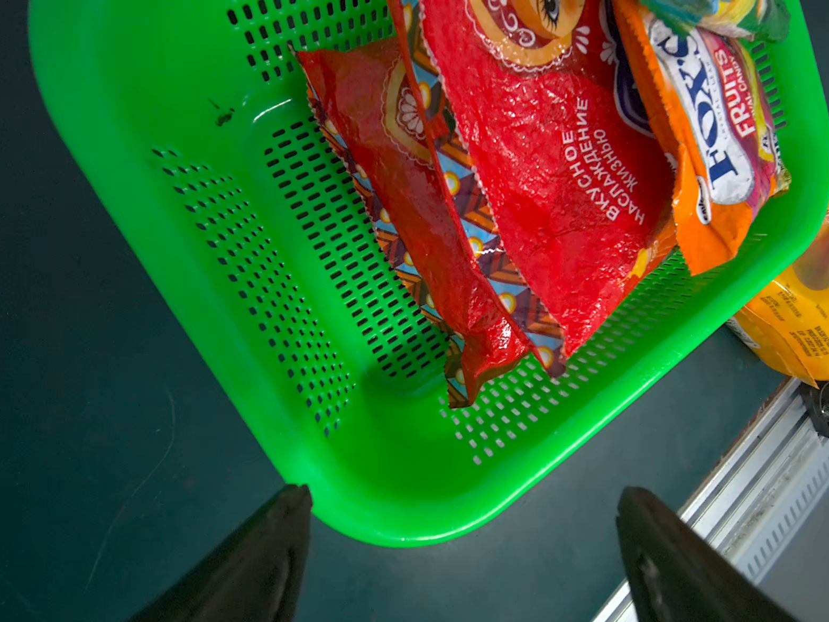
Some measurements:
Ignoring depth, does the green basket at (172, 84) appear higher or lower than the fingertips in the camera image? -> higher
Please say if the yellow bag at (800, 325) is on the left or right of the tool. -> right
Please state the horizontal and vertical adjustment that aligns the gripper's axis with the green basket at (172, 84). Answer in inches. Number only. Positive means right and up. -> -5.0, 3.9
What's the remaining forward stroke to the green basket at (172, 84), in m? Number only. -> 0.114
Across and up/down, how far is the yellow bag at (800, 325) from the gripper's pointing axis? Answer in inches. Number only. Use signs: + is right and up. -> 10.4, -2.0
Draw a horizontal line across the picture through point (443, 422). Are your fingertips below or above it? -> below
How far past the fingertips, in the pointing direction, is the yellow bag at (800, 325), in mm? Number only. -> 182
